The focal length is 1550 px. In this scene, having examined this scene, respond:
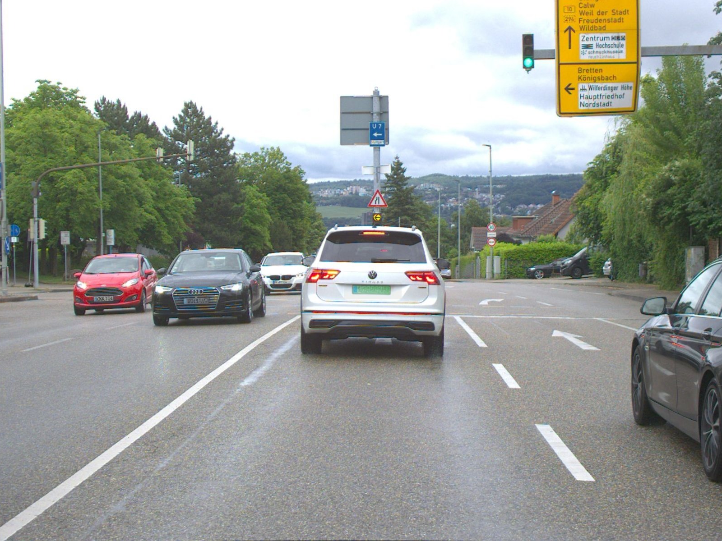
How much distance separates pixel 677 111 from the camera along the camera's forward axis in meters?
50.6

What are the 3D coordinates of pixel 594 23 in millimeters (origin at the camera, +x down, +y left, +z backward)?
(-5775, -5501, -36456)

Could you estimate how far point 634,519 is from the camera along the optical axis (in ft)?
27.9

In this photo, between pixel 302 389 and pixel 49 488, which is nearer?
pixel 49 488

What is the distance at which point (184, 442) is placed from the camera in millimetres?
11584

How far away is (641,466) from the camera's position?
10.6m

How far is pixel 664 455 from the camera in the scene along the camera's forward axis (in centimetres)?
1101

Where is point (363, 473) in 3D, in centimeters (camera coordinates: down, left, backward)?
(131, -2, -1001)

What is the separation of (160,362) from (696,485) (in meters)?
10.1

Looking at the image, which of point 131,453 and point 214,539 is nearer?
point 214,539

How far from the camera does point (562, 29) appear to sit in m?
36.5

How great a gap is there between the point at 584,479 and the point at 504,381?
643cm

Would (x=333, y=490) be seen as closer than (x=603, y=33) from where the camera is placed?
Yes

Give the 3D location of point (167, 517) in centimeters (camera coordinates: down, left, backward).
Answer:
(134, 106, -845)

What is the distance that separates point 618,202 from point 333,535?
5485 cm

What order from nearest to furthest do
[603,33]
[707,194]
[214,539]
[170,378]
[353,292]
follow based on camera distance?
[214,539]
[170,378]
[353,292]
[603,33]
[707,194]

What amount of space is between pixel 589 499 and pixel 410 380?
295 inches

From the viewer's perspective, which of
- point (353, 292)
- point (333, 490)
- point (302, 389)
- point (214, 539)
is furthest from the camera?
point (353, 292)

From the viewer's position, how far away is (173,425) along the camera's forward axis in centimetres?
1257

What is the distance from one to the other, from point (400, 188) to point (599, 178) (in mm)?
17513

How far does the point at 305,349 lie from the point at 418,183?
4252cm

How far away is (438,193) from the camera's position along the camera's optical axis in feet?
207

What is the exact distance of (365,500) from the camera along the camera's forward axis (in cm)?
921
